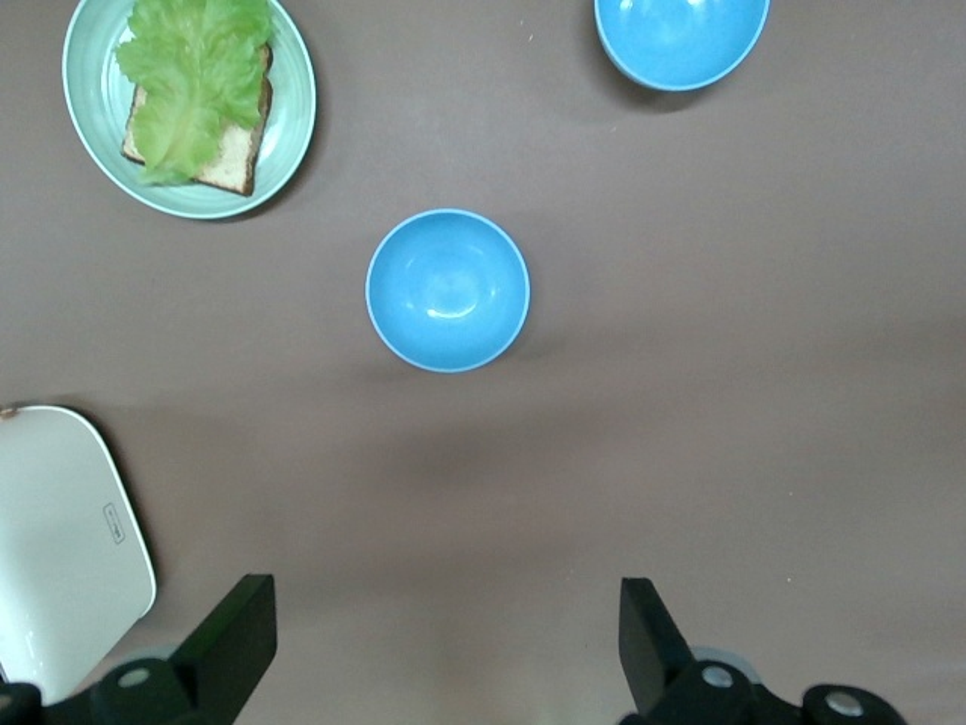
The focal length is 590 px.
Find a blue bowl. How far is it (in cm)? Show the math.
Location: (447, 280)
Endpoints: (390, 233), (505, 348)
Span in pixels = √((505 - 390)² + (348 - 233)²) = 163 px
True span ≈ 13.3 cm
Distance = focal length · true span / span in pixels = 590 · 13.3 / 163 = 48.1 cm
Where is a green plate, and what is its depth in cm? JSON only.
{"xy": [98, 91], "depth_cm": 47.9}
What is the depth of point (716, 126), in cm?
50.7
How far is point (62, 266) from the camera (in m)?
0.521
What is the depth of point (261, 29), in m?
0.461
